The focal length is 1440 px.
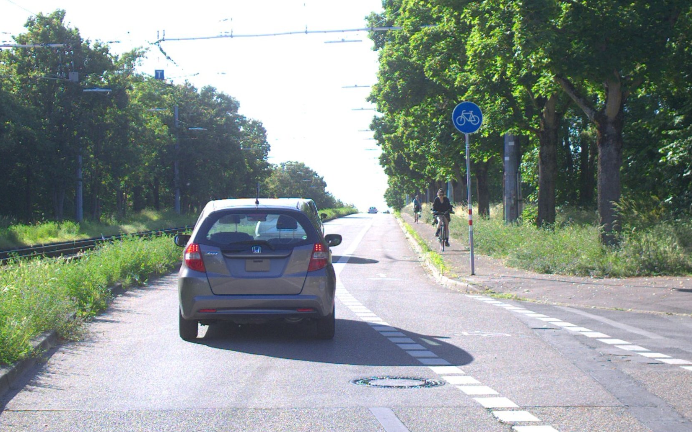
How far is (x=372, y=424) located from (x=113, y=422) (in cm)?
172

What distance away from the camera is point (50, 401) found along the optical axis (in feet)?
34.4

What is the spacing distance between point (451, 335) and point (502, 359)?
258 centimetres

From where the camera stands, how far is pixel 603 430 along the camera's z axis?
941 cm

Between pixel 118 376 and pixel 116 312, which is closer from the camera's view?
pixel 118 376

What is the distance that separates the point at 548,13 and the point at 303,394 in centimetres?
1444

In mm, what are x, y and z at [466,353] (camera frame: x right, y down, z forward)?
(1157, 1321, 13834)

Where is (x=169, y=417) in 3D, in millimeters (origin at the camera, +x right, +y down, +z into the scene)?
(-1201, 1367, 9785)

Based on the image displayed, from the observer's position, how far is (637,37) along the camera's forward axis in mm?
26633

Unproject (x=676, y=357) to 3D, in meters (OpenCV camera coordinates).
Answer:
(3.18, 1.35, 13.86)

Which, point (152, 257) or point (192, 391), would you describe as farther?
point (152, 257)

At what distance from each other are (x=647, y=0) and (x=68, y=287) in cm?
1490

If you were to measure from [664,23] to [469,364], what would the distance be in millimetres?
15145

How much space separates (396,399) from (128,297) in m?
10.9

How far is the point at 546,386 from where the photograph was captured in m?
11.5

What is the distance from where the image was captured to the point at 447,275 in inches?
1124

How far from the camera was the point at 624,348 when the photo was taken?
14760 millimetres

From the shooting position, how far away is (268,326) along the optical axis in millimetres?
14559

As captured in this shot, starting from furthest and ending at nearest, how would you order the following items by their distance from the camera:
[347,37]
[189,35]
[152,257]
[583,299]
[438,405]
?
[347,37] → [189,35] → [152,257] → [583,299] → [438,405]

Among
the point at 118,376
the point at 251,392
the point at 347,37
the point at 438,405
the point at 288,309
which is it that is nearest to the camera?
the point at 438,405

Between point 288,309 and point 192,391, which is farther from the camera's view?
point 288,309

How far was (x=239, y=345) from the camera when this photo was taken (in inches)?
571

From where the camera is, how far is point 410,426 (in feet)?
31.3
